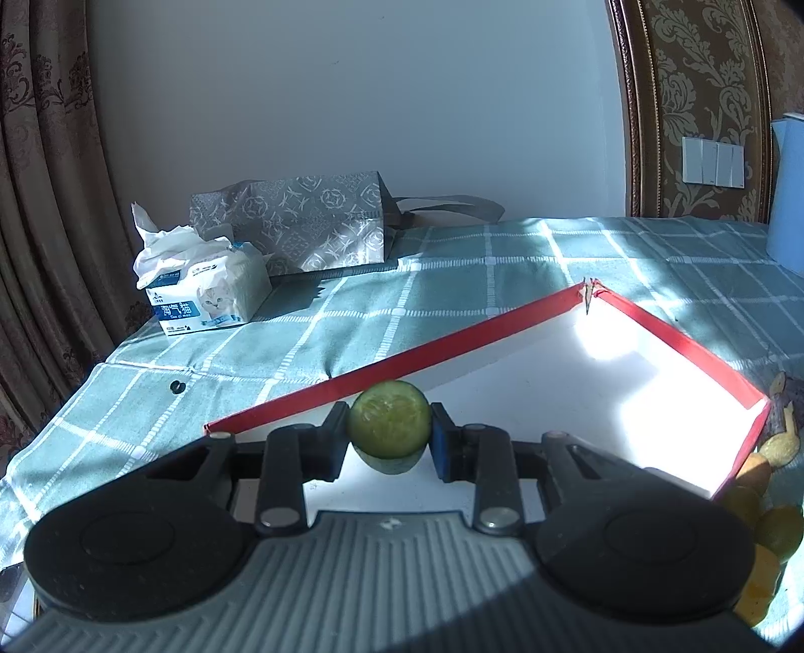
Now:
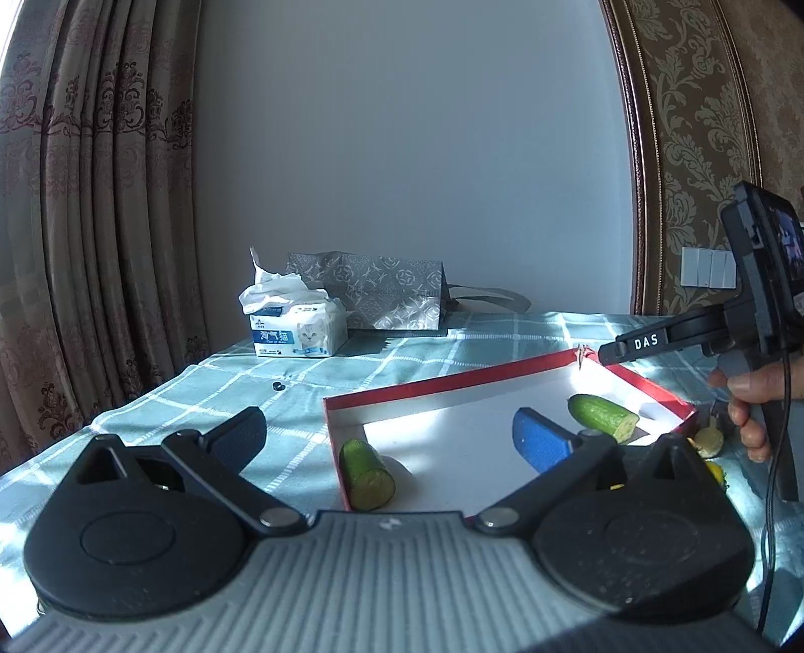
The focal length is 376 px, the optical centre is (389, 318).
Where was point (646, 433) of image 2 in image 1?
[697, 435]
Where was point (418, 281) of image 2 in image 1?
[350, 200]
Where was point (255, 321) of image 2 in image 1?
[152, 295]
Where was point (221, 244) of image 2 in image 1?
[142, 196]
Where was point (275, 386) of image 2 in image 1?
[173, 386]
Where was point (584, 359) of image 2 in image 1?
[593, 300]
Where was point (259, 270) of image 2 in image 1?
[143, 232]
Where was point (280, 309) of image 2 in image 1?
[178, 274]
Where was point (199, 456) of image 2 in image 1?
on the gripper
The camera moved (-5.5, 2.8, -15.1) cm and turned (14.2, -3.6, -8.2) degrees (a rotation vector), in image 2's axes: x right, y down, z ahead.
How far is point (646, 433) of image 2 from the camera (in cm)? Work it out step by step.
Same point in image 1: (697, 435)
Lens distortion: too large to triangulate
Depth ≈ 27.8 cm
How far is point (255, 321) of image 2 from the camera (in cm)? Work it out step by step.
Same point in image 1: (152, 295)
Lens distortion: too large to triangulate
Depth ≈ 55.8 cm
